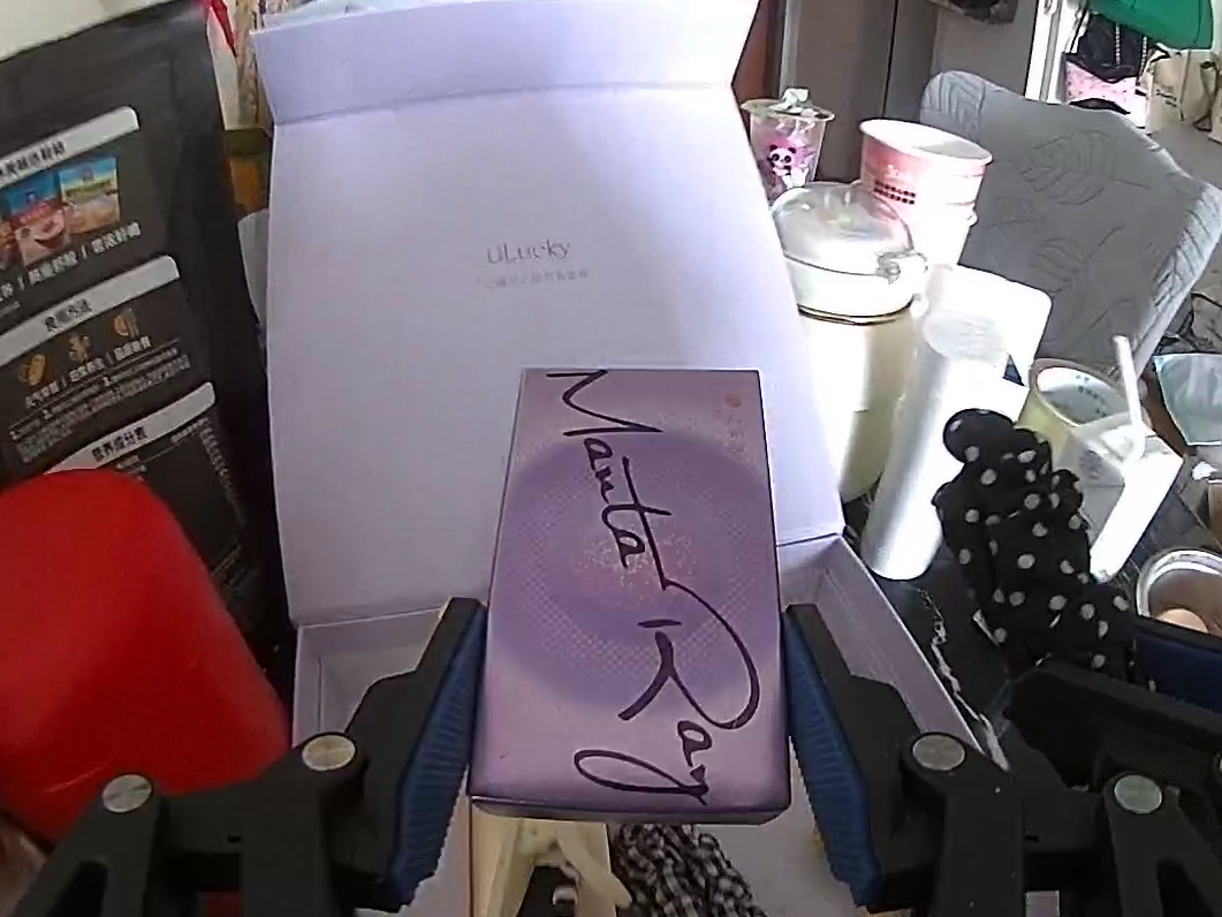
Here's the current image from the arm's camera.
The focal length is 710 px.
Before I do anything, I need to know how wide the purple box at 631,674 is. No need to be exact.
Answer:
Around 5 centimetres.
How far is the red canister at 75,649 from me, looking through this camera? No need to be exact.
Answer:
Around 12 centimetres.
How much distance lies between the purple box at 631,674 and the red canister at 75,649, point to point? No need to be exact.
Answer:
Around 13 centimetres.
